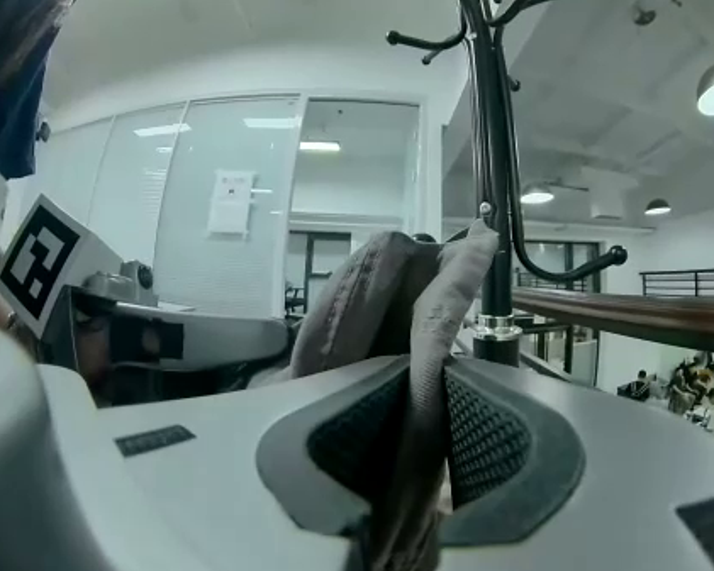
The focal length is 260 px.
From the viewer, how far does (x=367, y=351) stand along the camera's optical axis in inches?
5.00

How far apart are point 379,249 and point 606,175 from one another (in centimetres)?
494.3

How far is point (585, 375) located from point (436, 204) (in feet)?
19.69

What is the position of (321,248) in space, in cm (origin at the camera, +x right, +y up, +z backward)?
(-65.2, 65.6, -469.6)

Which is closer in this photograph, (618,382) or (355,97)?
(355,97)

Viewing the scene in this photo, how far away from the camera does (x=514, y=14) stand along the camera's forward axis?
6.12 inches

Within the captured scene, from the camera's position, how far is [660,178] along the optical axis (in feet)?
7.22

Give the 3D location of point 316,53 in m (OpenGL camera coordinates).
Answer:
(-0.451, 1.825, -1.599)

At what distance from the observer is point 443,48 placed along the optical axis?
24.5 centimetres

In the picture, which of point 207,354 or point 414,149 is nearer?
point 207,354

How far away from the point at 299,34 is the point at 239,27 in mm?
648

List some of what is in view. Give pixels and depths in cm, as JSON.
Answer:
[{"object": "grey cloth", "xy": [353, 312], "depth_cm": 12.6}]

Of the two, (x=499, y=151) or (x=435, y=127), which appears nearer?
(x=499, y=151)

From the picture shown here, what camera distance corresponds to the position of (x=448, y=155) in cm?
201.2

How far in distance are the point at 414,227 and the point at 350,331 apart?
1635mm

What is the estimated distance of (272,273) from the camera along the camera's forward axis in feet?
5.86

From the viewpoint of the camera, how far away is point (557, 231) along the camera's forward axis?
399.1 cm

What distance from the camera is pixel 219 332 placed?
0.461ft
